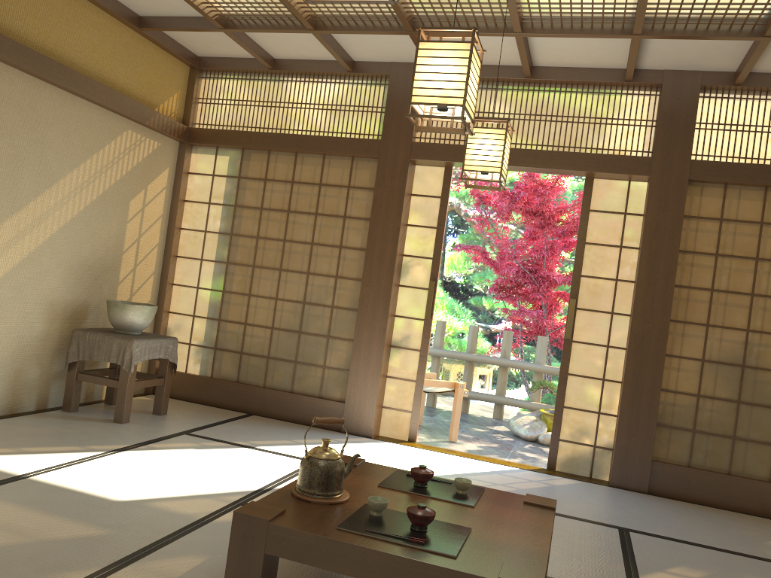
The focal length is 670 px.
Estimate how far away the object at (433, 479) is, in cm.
293.7
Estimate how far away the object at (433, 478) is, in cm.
292.1
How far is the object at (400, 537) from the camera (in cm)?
216.7
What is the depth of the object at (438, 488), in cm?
281.7
